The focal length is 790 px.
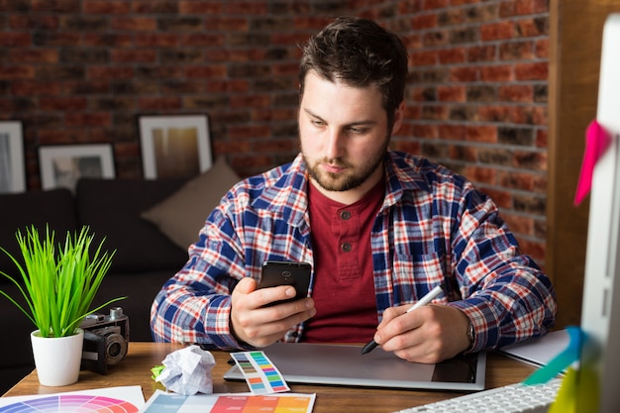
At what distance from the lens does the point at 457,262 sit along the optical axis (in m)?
1.87

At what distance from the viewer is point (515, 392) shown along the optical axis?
120 centimetres

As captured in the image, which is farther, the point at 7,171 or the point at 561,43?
the point at 7,171

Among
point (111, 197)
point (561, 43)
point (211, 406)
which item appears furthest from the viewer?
point (111, 197)

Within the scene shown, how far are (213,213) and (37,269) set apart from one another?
596mm

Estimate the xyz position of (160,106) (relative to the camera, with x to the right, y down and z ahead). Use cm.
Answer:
(-84, -56, 444)

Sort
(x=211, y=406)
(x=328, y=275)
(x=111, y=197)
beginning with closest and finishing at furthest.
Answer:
(x=211, y=406) → (x=328, y=275) → (x=111, y=197)

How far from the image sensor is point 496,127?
3408mm

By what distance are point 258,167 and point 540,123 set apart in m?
2.01

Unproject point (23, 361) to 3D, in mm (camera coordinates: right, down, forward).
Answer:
(-1116, 605, 3066)

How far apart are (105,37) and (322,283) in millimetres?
2897

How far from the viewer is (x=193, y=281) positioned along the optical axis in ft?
5.73

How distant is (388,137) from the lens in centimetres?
189

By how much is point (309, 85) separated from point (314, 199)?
0.29m

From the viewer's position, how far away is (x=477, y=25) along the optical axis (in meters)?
3.48

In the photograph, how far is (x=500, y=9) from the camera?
3.33 meters

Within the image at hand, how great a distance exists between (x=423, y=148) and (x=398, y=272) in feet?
7.33

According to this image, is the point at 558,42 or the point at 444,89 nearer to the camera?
the point at 558,42

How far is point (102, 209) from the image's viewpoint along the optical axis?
145 inches

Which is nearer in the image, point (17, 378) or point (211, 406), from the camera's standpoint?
point (211, 406)

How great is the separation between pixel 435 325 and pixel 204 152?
10.4ft

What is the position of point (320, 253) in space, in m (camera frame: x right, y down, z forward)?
(0.02, 0.11, 1.88)

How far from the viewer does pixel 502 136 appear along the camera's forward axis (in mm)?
3371
